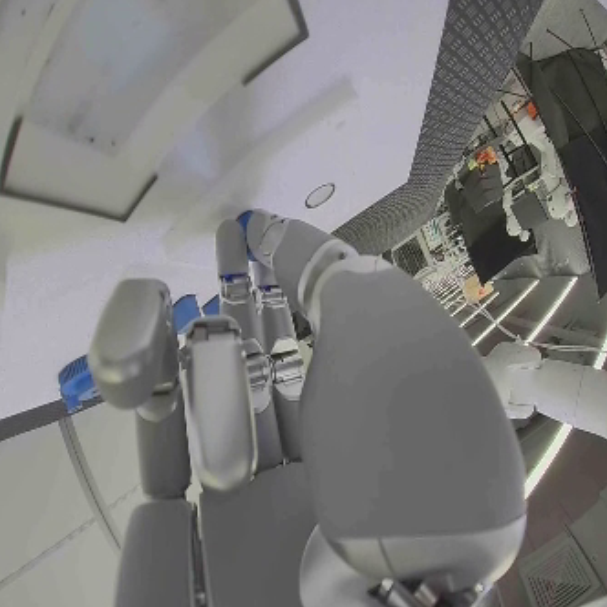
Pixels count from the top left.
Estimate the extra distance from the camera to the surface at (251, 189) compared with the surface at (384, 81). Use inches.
1.0 inches.
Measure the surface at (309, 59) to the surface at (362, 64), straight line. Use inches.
1.0 inches.
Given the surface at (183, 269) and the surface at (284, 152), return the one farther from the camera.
The surface at (183, 269).
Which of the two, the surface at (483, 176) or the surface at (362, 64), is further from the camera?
The surface at (483, 176).
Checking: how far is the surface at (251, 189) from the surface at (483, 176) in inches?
69.1 inches.
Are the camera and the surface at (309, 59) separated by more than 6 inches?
Nope.
